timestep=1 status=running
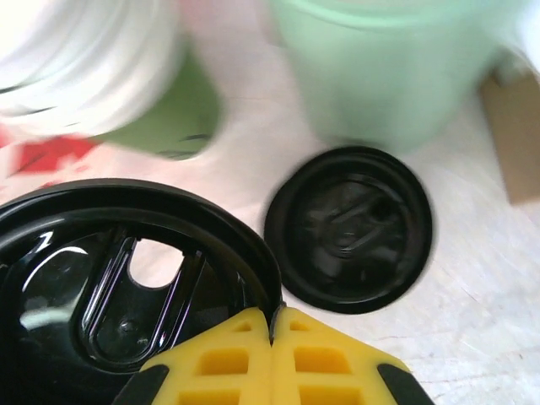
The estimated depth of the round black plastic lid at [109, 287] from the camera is 98 millimetres.
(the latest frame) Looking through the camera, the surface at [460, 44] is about 102 millimetres away.
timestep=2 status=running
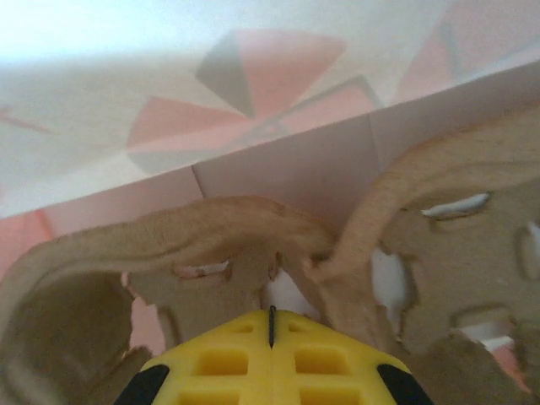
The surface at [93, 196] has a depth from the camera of 127 millimetres.
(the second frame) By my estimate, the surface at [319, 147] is 112 millimetres from the camera.
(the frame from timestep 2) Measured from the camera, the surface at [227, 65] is 107 millimetres away.
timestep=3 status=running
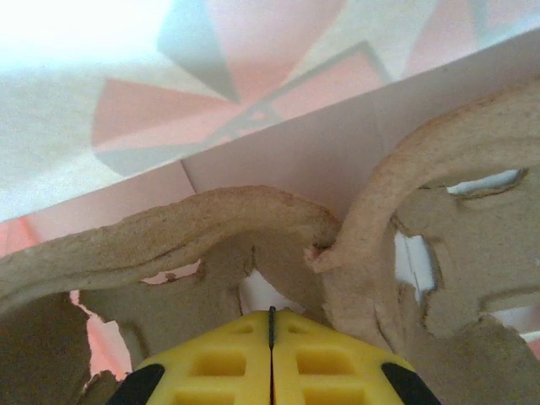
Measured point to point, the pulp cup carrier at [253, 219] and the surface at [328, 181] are 38 millimetres apart.
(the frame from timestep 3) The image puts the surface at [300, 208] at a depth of 81 millimetres.
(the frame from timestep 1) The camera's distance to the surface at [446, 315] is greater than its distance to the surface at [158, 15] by 58 millimetres.
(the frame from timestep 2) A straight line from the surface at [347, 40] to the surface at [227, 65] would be 38 millimetres long.
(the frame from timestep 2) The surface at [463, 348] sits 121 millimetres from the camera.
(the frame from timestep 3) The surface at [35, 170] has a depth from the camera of 116 millimetres.
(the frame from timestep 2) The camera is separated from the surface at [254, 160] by 116 millimetres.
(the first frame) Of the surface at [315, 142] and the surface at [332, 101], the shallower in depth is the surface at [332, 101].
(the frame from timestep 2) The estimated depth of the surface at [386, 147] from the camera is 110 millimetres.
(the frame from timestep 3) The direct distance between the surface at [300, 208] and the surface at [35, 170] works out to 98 millimetres.
